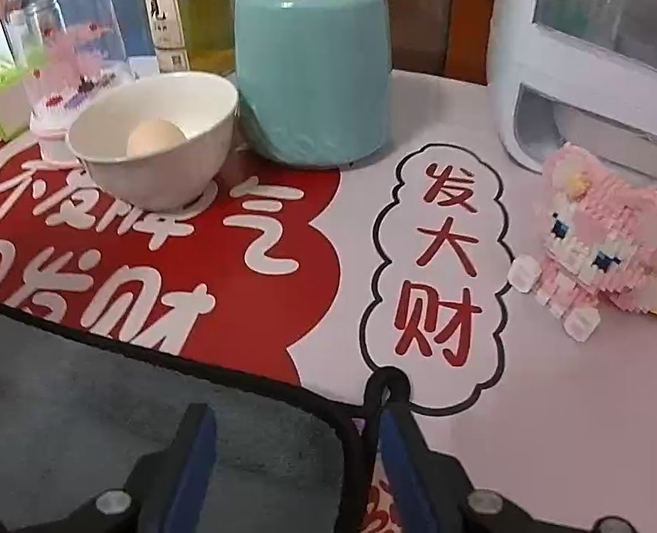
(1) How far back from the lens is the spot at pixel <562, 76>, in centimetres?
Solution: 24.8 centimetres
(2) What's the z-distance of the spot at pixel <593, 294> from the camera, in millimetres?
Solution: 213 millimetres
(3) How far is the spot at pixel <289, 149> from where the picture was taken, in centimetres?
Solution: 30.0 centimetres
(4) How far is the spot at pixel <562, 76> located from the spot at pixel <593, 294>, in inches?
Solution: 5.6 inches
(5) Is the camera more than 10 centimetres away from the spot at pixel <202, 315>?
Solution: Yes
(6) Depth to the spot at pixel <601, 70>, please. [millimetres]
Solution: 233 millimetres
